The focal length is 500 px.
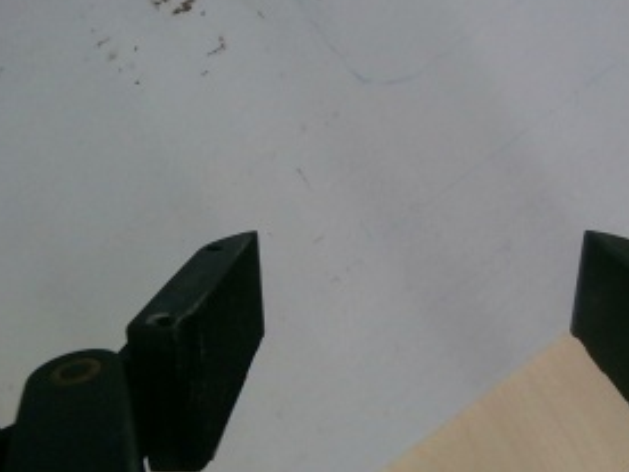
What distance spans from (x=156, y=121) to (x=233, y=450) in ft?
0.687

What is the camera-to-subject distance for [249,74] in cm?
31.8

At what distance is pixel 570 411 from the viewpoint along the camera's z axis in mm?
324

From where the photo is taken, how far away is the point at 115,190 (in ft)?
1.050

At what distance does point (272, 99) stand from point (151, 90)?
7.4 cm

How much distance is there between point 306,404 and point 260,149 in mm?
163

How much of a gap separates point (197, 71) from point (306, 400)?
217mm

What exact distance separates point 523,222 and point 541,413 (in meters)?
0.134

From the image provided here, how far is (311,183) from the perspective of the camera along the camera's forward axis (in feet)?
1.036

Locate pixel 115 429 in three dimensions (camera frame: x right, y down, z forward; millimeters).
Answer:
(-21, 21, 56)

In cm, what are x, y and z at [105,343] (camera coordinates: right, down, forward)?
(-12.6, 6.5, 31.8)

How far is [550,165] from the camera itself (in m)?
0.311

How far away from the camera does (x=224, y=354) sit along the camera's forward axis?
0.083m

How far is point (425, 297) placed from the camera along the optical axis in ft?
1.024

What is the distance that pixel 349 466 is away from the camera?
312 mm

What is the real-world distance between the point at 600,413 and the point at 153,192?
0.333 metres

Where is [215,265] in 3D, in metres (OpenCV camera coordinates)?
(-0.017, 0.005, 0.087)

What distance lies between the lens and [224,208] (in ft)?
1.041
